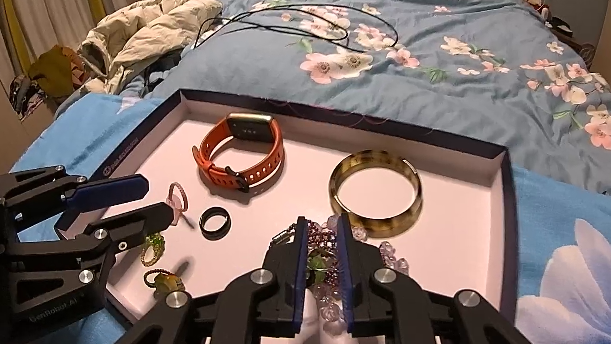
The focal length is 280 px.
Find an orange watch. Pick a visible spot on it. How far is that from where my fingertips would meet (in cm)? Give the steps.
Where the fingertips would meet: pixel (322, 233), depth ≈ 12.9 cm
Orange watch: pixel (243, 127), depth ≈ 21.6 cm
Forward = object depth - fingertip depth = 21.6 - 12.9 = 8.7 cm
Right of the fingertips ≈ -6.4 cm
Down from the fingertips ≈ -6.1 cm
Straight-line distance = sqrt(forward^2 + right^2 + down^2) = sqrt(8.7^2 + (-6.4)^2 + (-6.1)^2) = 12.4 cm
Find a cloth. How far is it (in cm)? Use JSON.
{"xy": [141, 32], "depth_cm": 62.9}
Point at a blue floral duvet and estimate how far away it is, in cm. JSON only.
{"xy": [449, 52], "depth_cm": 58.2}
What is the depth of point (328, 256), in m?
0.145
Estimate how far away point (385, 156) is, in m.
0.194
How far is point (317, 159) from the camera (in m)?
0.207
